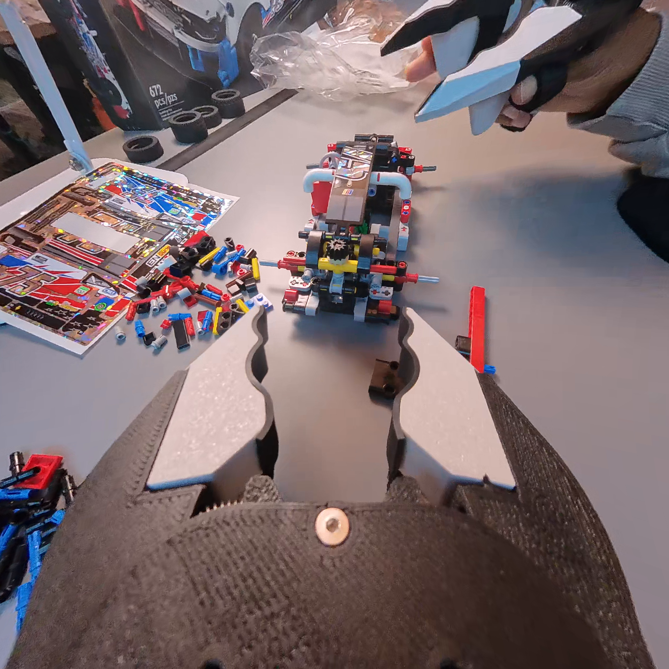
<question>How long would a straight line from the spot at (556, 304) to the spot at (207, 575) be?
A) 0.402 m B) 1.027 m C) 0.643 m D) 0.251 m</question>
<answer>D</answer>
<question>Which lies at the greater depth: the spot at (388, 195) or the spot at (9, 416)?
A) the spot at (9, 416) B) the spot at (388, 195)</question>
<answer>B</answer>
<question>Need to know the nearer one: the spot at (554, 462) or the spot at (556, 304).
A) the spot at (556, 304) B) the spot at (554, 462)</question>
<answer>B</answer>
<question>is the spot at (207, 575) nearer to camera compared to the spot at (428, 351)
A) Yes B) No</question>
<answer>A</answer>
